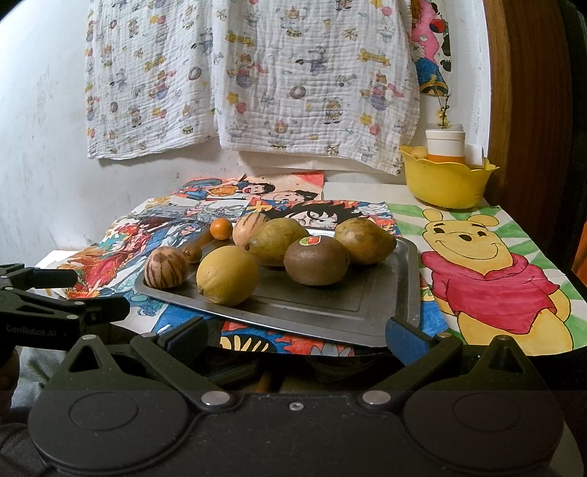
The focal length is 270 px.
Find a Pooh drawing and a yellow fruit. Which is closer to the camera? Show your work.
Pooh drawing: pixel (486, 285), depth ≈ 27.1 cm
Yellow fruit: pixel (227, 277), depth ≈ 23.1 cm
Compare the depths: 23.1 < 27.1
Answer: yellow fruit
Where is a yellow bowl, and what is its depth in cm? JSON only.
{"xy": [443, 184], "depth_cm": 43.7}
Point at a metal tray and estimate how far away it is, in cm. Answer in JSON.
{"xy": [351, 312], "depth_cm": 24.5}
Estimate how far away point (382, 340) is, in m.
0.197
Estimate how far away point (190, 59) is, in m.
0.518
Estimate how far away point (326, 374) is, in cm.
20.2
